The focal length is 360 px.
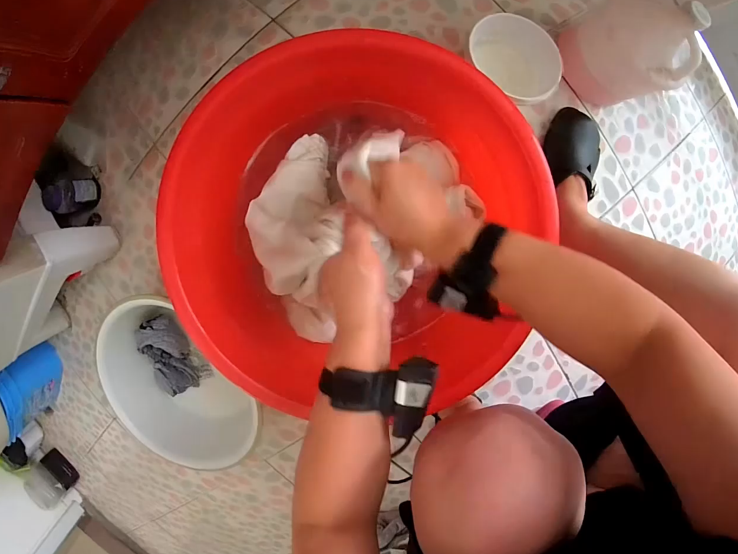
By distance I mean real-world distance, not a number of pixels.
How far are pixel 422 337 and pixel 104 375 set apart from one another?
571mm

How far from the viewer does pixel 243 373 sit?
0.449 m

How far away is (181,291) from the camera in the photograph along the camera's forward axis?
42.4 cm

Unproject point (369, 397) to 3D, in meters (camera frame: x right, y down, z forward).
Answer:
(0.001, 0.099, 0.287)

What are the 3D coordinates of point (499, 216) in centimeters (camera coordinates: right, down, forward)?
(16.8, -8.0, 44.1)

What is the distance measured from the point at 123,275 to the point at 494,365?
687mm

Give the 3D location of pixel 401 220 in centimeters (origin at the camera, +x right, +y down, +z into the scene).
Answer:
(2.8, -4.9, 31.2)

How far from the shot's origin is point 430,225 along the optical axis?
12.09 inches

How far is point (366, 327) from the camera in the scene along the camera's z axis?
0.301m

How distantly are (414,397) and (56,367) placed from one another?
3.145 feet

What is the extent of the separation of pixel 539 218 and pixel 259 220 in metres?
0.344

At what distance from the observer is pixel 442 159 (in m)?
0.446

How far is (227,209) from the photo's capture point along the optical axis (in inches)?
18.05

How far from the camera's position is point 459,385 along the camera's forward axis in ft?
1.432

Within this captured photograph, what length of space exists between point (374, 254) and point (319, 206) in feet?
0.631

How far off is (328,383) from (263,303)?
25.3cm

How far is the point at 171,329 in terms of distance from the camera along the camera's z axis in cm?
55.7

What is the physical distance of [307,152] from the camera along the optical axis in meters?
0.461
